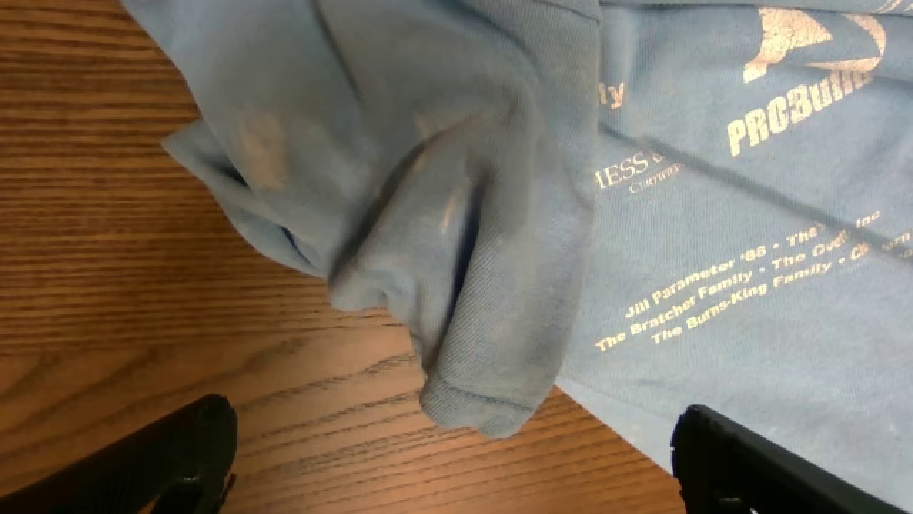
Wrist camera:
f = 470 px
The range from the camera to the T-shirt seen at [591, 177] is 14.1 cm.
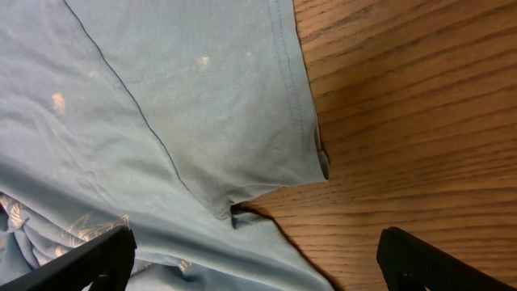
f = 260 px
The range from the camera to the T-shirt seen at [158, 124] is 20.7 cm.
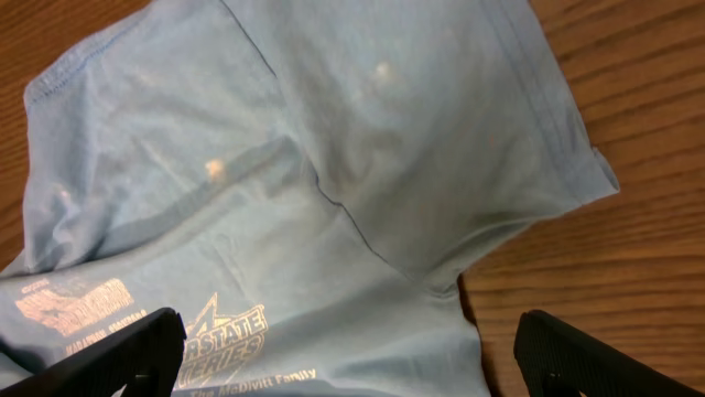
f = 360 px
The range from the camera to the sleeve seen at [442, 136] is 16.9 cm.
